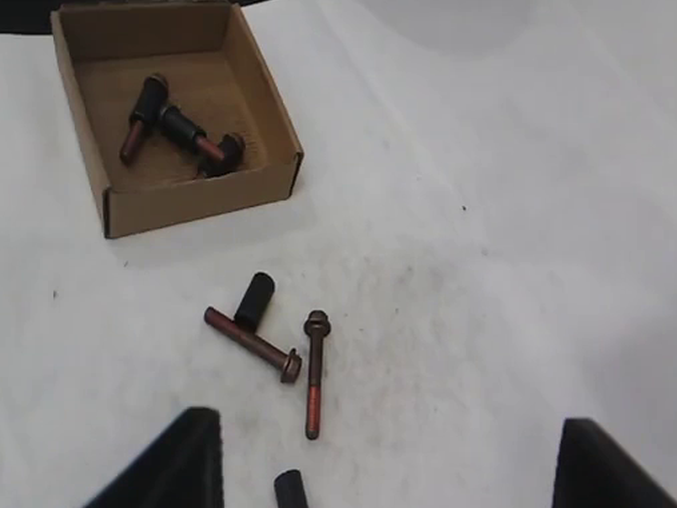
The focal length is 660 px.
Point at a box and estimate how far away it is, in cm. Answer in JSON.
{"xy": [199, 43], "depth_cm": 53.1}
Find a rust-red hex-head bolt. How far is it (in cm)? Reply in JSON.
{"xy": [154, 90], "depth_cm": 47.6}
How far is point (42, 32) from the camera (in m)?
0.497
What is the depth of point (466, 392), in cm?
43.3
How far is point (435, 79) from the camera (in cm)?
61.6
